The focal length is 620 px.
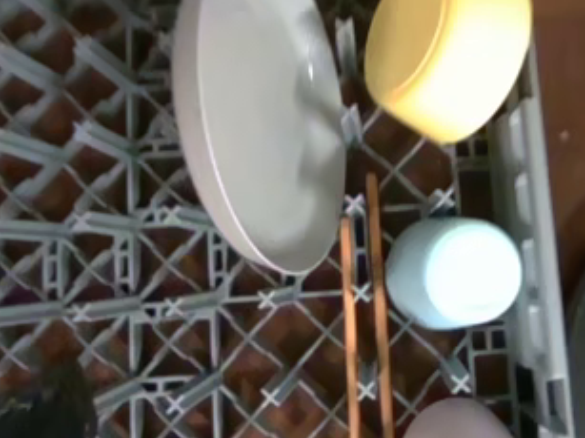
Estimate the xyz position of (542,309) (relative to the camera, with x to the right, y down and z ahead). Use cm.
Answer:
(14.1, 5.2, 33.8)

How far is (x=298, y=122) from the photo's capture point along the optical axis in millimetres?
409

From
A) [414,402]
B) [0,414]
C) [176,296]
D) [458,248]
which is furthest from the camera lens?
[176,296]

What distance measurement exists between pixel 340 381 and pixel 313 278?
7.3 centimetres

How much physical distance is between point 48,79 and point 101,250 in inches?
4.96

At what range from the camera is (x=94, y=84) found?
1.575 feet

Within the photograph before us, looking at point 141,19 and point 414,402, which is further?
point 141,19

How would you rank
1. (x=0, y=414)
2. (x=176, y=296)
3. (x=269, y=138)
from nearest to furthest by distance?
(x=0, y=414)
(x=269, y=138)
(x=176, y=296)

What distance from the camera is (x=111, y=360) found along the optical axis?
0.454 metres

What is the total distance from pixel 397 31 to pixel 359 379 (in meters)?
0.229

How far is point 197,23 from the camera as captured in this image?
0.946ft

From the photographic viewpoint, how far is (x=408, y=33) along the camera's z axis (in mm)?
342

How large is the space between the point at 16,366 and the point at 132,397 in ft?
0.276

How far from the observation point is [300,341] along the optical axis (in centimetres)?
44.4

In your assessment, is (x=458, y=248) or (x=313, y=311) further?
(x=313, y=311)

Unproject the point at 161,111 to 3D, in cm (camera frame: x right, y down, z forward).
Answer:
(-9.2, -7.8, 46.3)

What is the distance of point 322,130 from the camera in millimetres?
428

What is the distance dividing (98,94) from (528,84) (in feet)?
1.019

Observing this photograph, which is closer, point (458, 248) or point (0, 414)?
point (0, 414)

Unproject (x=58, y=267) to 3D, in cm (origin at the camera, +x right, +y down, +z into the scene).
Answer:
(-15.9, 3.2, 46.4)

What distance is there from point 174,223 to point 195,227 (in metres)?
0.015

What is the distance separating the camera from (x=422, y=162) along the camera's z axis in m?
0.435

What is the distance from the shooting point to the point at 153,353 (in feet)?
1.487
